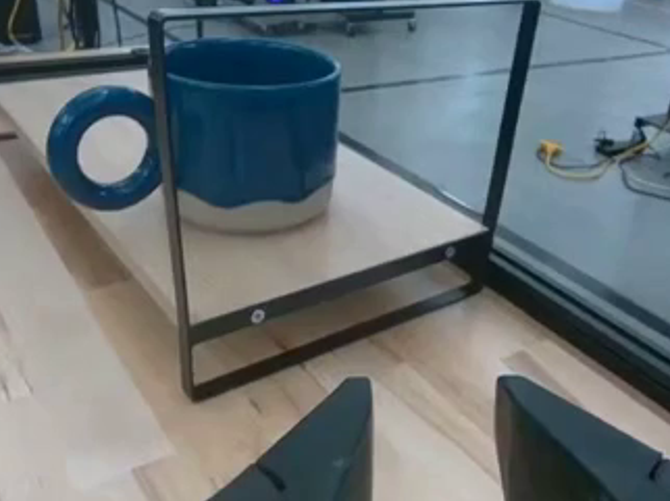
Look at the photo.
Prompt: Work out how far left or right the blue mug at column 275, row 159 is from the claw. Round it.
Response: 6 cm to the left

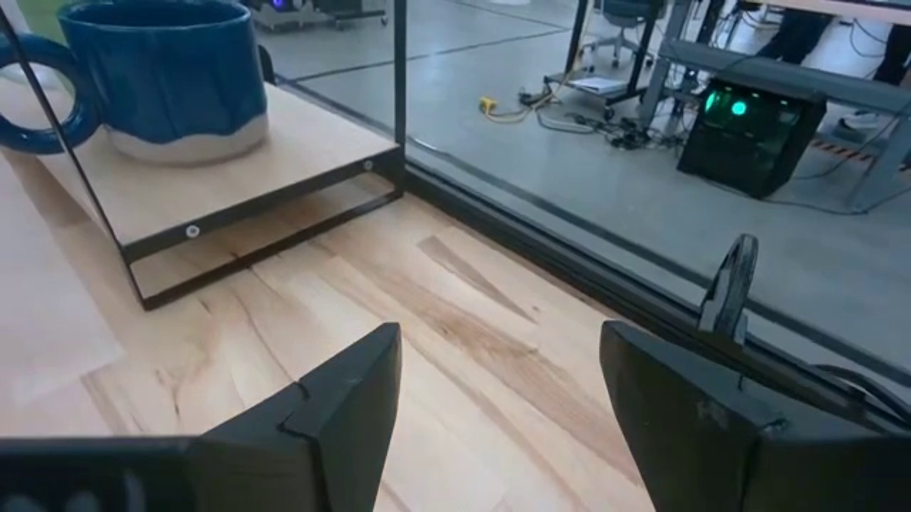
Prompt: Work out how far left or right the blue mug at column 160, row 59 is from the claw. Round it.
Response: 19 cm to the left

